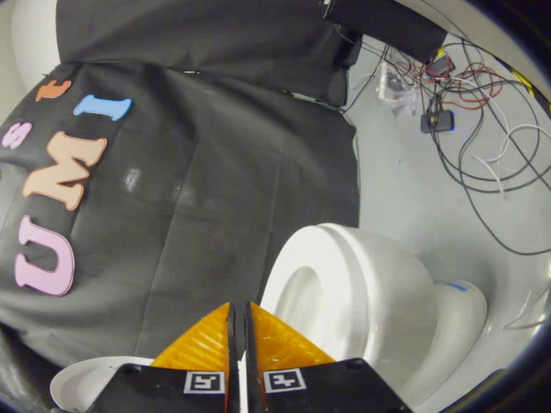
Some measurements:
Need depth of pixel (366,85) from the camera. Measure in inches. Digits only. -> 32.3
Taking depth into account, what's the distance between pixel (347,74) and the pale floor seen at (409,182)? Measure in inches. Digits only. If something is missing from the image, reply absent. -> 27.3
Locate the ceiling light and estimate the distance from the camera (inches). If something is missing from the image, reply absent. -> absent
